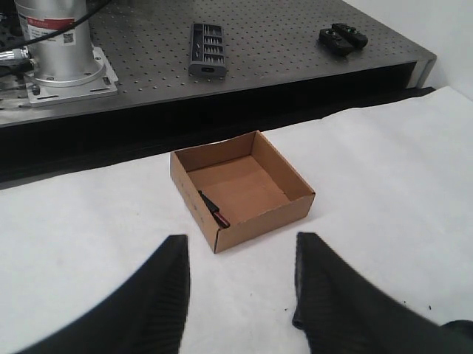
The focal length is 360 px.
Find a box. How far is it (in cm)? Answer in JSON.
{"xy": [194, 190], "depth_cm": 45.7}
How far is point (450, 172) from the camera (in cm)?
62.7
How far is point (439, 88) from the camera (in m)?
0.87
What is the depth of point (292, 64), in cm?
73.3
